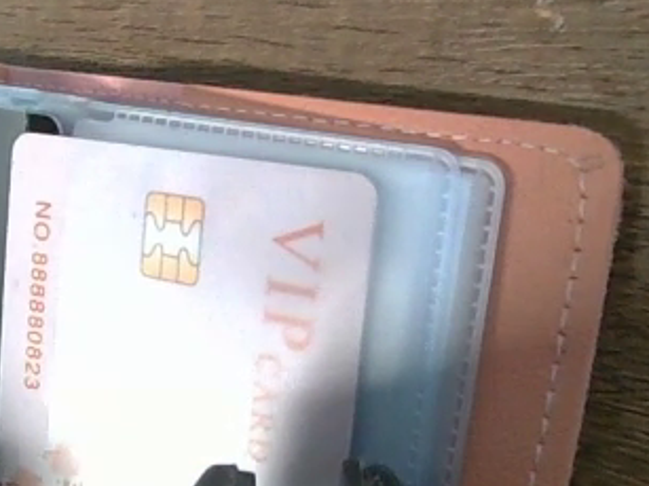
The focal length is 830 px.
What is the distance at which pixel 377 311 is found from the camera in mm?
93

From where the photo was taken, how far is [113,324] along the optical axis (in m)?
0.11

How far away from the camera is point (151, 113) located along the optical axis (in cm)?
11.0

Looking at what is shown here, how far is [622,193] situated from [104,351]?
0.07 metres

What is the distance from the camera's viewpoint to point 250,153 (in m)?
0.10

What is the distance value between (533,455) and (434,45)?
1.87 inches

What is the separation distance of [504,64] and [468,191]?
1.6cm

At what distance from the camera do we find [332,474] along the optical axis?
9.7cm

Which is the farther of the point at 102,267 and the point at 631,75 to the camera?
the point at 102,267

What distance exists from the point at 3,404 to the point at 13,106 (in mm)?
45

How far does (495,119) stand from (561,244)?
0.02 meters

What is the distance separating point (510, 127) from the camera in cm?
9.0

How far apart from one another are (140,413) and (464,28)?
0.06m

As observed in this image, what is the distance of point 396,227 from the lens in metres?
0.09

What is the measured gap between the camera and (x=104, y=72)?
128 millimetres

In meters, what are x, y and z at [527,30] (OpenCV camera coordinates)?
(0.022, -0.023, 0.091)

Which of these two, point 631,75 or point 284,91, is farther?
point 284,91

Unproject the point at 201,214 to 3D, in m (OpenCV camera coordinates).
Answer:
(-0.015, -0.004, 0.101)

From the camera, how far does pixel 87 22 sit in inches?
5.11

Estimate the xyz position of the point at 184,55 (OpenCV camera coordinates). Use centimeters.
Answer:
(-2.0, -2.7, 11.9)
